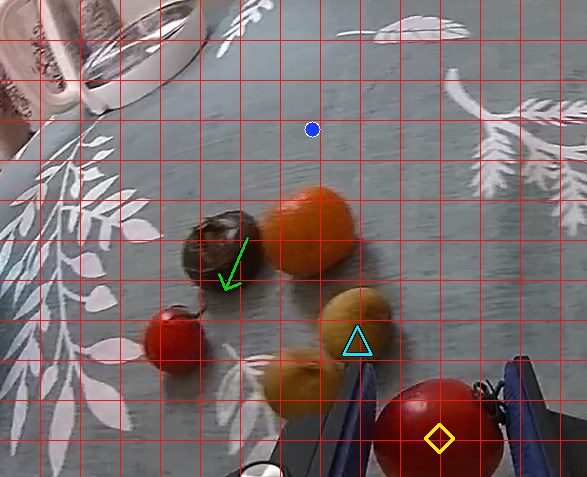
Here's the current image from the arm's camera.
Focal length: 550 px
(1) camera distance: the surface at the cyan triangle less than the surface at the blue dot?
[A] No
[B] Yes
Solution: B
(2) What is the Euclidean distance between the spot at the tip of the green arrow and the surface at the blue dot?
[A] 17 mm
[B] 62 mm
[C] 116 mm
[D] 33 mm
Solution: C
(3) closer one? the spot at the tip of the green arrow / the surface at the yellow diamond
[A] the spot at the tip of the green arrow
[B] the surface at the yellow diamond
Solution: B
